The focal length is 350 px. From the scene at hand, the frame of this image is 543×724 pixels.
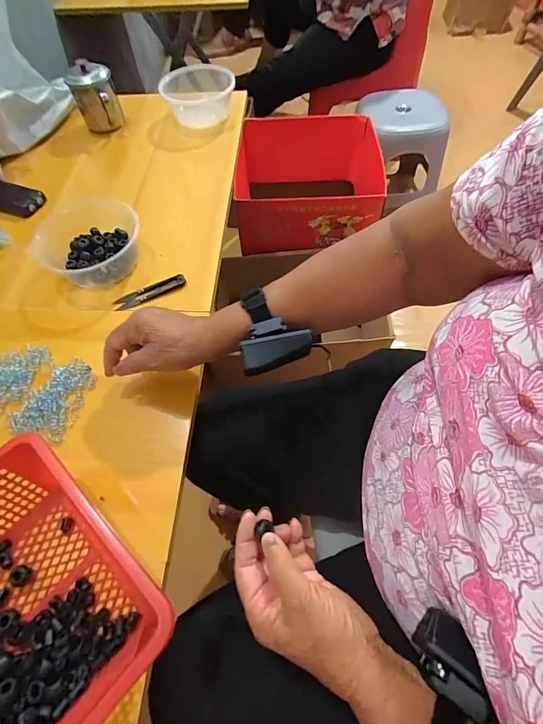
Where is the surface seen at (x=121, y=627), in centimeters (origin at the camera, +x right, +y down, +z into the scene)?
(-13.2, 23.3, 31.0)

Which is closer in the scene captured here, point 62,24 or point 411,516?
point 411,516

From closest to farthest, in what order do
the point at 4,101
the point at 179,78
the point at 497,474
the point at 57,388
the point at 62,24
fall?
the point at 497,474 < the point at 57,388 < the point at 4,101 < the point at 179,78 < the point at 62,24

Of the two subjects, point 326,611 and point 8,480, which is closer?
point 326,611

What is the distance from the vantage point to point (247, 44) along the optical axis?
1.940 meters

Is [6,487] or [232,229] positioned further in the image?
[232,229]

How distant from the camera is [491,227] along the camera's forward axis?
228 millimetres

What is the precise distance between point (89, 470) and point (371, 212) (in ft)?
2.575

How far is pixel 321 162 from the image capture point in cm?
105.0

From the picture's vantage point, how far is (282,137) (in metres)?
0.990

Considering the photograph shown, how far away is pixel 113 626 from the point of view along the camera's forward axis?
31.2cm

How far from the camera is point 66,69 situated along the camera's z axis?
978mm

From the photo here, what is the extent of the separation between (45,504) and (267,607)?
0.252 m

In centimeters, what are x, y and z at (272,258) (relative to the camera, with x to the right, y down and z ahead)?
(0.2, -27.1, 92.4)

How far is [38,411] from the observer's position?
41.1 centimetres

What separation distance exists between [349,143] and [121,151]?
25.11 inches

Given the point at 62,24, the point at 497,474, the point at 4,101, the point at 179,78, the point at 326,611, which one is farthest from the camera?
the point at 62,24

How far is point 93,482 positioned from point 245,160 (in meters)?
0.965

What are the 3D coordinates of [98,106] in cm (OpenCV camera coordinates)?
(-31.8, -47.0, 65.0)

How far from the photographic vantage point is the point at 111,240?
1.754 feet

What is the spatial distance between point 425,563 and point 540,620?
99 mm

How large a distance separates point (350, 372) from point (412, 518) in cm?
20.0

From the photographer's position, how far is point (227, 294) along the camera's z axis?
0.956m
